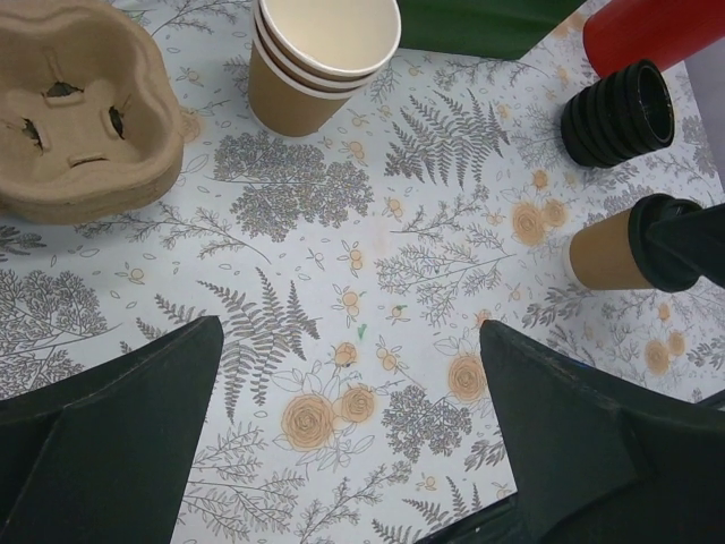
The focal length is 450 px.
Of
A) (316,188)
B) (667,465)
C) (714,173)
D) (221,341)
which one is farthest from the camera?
(714,173)

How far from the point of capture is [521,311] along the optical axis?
16.76 inches

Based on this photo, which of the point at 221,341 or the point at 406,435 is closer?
the point at 221,341

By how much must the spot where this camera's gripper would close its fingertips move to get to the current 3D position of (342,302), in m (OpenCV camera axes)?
(-0.007, 0.003, 0.205)

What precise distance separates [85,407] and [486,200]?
409mm

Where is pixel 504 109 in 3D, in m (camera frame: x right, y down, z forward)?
(0.158, -0.175, 0.463)

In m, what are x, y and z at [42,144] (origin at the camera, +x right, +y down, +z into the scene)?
(-0.177, -0.075, 0.249)

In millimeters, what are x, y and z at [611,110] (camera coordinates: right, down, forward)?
(252, -162, 430)

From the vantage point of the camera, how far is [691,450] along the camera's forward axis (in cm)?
5.7

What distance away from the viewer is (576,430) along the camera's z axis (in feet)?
0.281

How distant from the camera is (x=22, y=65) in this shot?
0.238 m

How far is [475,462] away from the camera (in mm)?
378

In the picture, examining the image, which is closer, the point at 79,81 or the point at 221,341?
the point at 221,341

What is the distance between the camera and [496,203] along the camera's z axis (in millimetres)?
436

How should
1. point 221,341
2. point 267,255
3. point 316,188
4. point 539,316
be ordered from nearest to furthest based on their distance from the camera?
point 221,341, point 267,255, point 316,188, point 539,316

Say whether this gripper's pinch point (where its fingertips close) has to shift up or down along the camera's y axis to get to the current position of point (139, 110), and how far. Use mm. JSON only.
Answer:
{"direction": "up", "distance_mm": 112}

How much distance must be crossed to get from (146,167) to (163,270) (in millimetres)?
92

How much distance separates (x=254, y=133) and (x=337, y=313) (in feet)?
0.514

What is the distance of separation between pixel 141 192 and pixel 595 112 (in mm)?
428

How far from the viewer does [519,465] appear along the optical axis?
0.377ft

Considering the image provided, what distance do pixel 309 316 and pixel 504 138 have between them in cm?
28.0

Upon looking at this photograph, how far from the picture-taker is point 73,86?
261mm

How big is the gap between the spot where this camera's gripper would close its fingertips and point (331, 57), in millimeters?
176

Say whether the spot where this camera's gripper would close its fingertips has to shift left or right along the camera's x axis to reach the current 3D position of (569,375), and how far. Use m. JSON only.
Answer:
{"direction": "right", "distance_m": 0.047}

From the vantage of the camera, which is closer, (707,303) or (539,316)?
(539,316)

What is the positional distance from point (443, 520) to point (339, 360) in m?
0.157

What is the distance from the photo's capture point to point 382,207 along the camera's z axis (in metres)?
0.384
